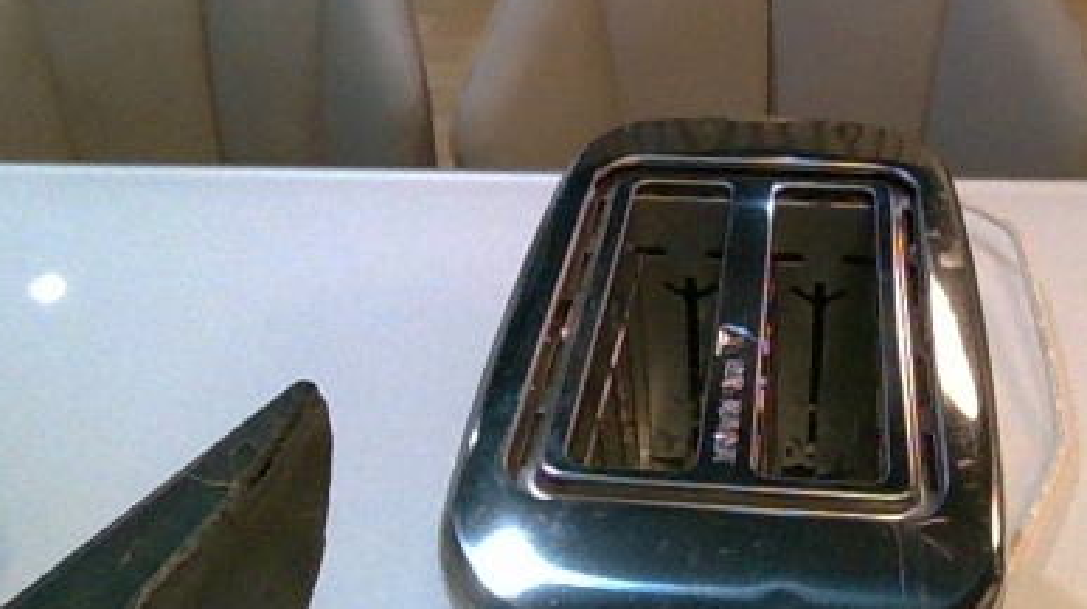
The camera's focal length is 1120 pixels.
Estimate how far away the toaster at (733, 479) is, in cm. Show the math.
Actual span ≈ 15.1 cm
Opposite edges: (453, 479), (998, 479)
Span in the image = 998 - 453 = 545 px
Distance from the camera = focal length · actual span / span in the image = 1120 · 15.1 / 545 = 31.0 cm
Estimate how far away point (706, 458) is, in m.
0.314
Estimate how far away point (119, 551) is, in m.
0.076
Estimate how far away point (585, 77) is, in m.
0.876
